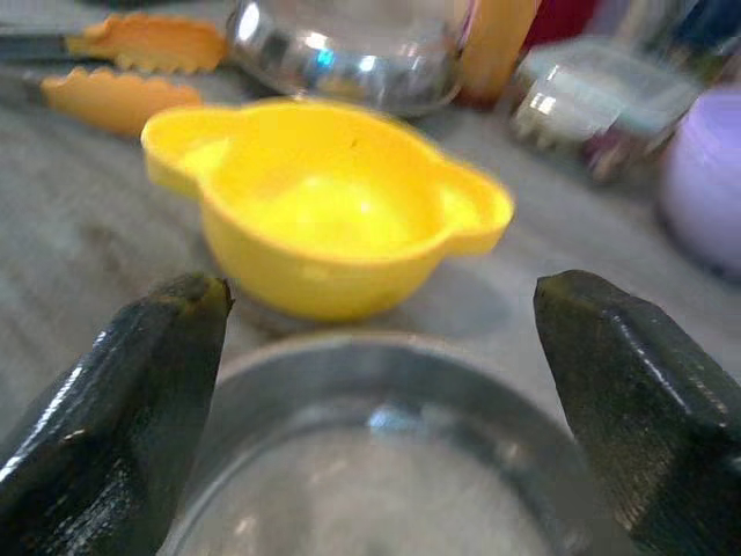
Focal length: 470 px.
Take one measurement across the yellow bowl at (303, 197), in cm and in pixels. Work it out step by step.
Actual span ~ 11.4 cm
Opposite edges: (158, 114), (432, 271)
Span in the image = sqrt((432 - 158)**2 + (271 - 114)**2) = 316 px
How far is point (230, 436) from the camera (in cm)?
14.9
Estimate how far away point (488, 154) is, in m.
0.330
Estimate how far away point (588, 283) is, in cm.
8.7
